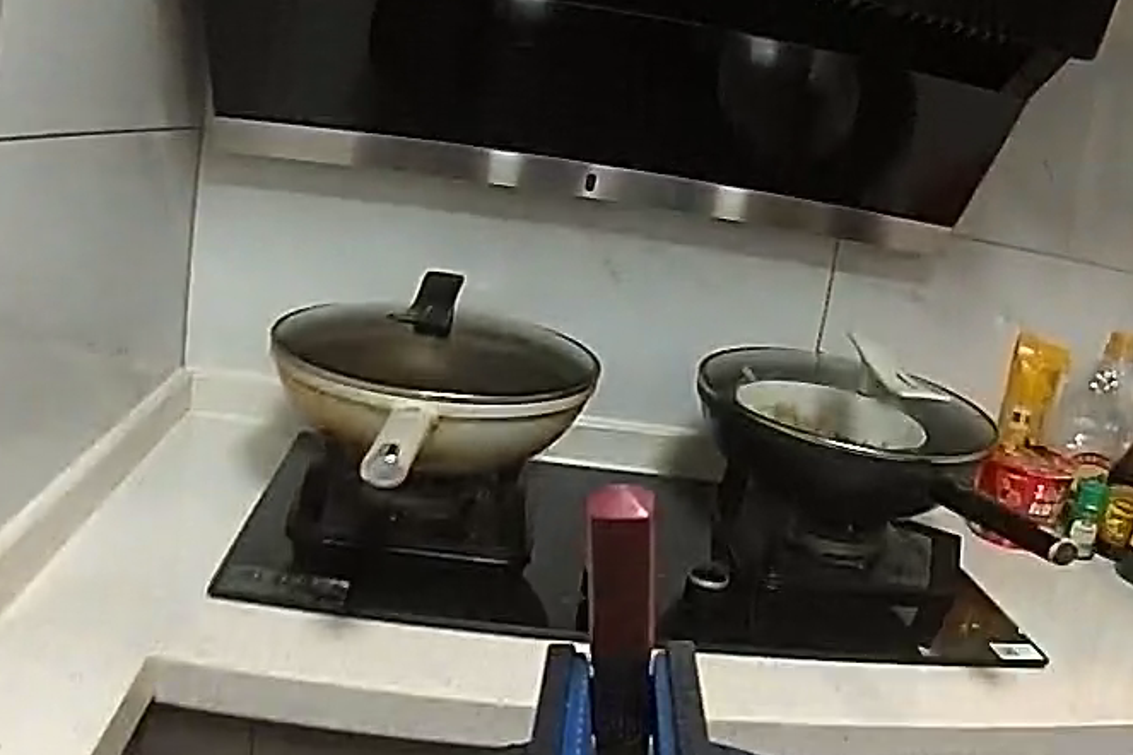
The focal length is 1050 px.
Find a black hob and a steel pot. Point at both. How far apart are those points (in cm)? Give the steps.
Black hob: at (498, 549), depth: about 98.5 cm
Steel pot: at (422, 386), depth: about 93.5 cm
Gap in the image plane: about 16.5 cm
Depth gap = 98.5 - 93.5 = 5.0 cm
Distance = sqrt(gap in the image plane^2 + depth gap^2) = sqrt(16.5^2 + 5.0^2) = 17.2 cm
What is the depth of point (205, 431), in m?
1.182
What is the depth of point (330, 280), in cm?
124.9
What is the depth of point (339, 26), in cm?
103.4
